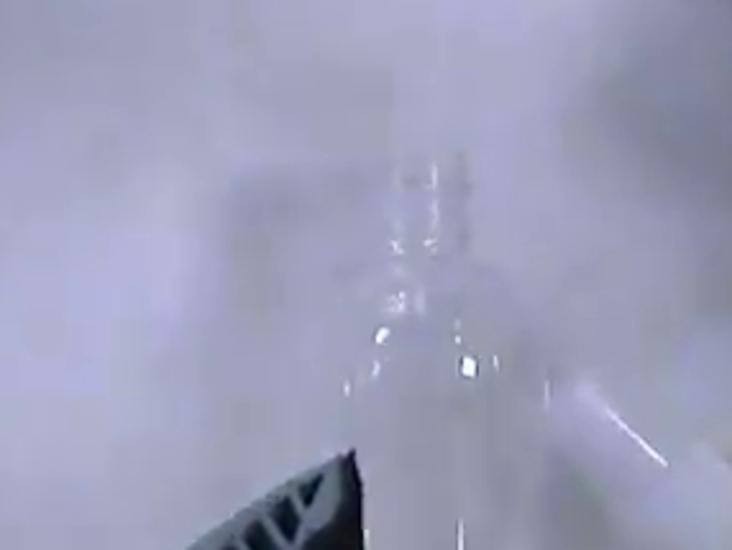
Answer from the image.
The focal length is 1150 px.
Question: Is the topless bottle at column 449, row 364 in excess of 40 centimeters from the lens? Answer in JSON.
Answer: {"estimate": false}

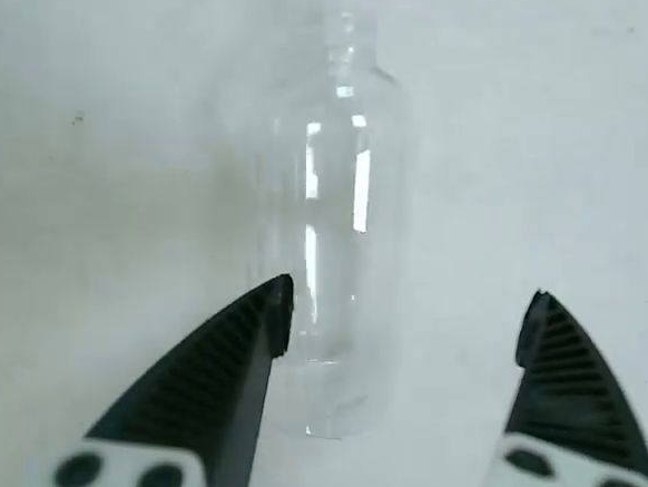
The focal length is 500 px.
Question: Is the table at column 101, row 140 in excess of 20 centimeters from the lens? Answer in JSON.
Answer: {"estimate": false}

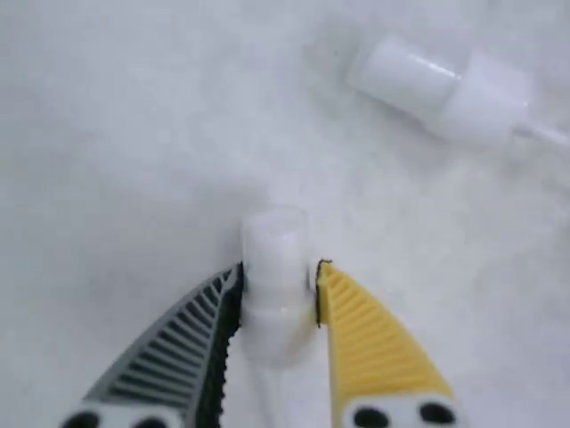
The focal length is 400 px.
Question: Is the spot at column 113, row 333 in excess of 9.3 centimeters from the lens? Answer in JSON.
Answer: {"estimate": true}

